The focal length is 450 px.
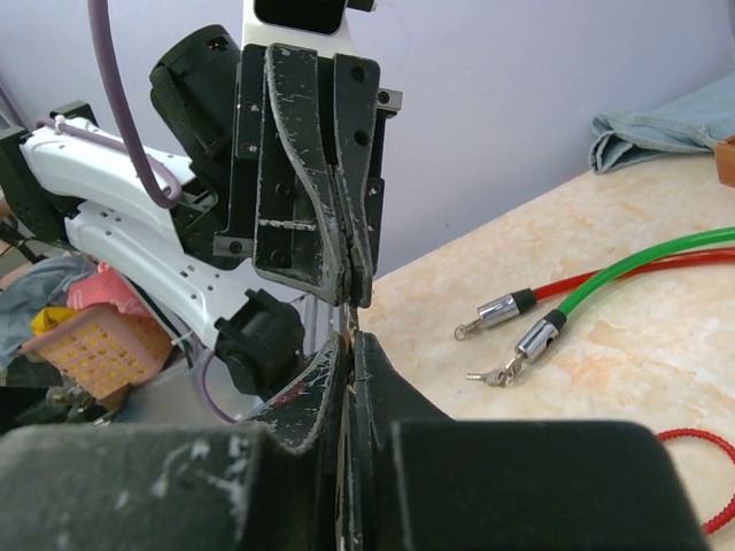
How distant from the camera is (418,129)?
2.307 ft

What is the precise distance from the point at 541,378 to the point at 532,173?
1.462 feet

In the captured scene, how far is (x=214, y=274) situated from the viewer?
46.4 centimetres

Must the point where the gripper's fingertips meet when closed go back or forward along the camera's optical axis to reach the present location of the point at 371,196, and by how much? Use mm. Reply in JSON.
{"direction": "forward", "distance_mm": 72}

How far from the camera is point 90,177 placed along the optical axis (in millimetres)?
393

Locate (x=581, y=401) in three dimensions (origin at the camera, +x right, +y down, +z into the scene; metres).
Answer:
(0.174, 0.099, 0.363)

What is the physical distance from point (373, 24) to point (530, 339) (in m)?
0.493

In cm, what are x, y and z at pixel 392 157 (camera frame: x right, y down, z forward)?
(4.0, -19.4, 72.0)

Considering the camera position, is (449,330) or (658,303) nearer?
(658,303)

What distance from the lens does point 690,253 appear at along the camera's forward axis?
420 mm

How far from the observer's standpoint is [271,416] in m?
0.080

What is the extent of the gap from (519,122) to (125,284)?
697mm

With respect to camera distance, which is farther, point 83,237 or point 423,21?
point 423,21

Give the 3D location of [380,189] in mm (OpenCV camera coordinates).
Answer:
(7, -44, 225)

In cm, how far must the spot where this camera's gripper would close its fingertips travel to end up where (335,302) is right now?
1.5

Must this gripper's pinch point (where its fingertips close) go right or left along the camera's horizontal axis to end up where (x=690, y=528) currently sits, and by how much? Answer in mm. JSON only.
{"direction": "right", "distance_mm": 26}

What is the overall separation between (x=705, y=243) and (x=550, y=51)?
1.311 feet

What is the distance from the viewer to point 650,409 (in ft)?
1.078

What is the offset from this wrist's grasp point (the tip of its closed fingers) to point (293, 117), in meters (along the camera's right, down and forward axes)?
(-0.026, -0.085, 0.031)

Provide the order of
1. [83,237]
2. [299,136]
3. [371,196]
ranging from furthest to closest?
[83,237], [371,196], [299,136]

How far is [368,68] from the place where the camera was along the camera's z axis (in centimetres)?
19.8

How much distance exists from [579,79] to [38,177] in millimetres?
720

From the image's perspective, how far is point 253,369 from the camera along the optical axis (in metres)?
0.448

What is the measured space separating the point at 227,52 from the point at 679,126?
0.570 metres

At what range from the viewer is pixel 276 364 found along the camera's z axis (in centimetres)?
45.7

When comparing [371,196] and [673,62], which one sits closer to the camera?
[371,196]

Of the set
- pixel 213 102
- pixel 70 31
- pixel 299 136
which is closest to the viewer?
pixel 299 136
